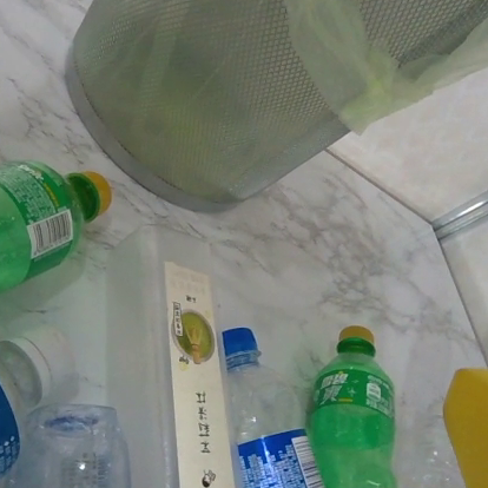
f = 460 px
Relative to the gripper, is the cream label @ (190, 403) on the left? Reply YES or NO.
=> YES
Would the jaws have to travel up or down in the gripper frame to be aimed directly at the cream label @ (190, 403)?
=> Go down.
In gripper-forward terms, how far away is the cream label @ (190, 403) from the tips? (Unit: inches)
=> 3.6 in along the approach axis.
